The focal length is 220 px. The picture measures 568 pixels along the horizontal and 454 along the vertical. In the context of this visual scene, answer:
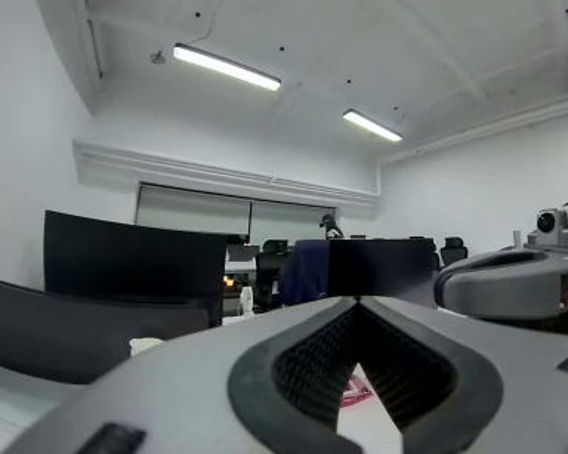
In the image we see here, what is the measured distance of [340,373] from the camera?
0.302 feet

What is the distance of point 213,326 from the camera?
85.5cm

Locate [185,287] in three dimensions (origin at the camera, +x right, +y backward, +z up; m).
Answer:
(-0.346, -0.805, -0.214)

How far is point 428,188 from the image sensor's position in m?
3.385

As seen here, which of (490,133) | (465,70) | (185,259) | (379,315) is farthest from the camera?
(490,133)

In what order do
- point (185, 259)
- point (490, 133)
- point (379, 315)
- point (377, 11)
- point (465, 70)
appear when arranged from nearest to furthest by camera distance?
point (379, 315)
point (185, 259)
point (377, 11)
point (465, 70)
point (490, 133)

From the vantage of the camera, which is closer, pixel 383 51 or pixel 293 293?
pixel 293 293

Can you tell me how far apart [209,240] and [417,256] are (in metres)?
0.815

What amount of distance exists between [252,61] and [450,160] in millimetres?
3572

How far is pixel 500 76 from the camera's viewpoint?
162.6 centimetres

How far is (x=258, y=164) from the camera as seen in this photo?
361.3cm

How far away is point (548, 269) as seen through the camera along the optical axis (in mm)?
69

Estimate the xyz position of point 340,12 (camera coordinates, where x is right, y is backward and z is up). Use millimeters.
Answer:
(431, -1630, 2221)

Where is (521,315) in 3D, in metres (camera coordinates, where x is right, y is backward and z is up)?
(0.132, -0.082, -0.063)

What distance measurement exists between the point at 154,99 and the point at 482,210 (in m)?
5.323

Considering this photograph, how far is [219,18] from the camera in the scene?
6.375ft

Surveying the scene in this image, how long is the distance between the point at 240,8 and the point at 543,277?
2.978 meters

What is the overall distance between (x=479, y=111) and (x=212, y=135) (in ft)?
14.405

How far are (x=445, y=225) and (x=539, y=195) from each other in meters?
1.562

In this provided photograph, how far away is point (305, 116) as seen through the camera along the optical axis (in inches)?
145.25

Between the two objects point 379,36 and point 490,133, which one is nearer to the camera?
point 379,36

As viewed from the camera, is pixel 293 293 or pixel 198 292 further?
pixel 293 293

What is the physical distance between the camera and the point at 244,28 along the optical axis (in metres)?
2.073
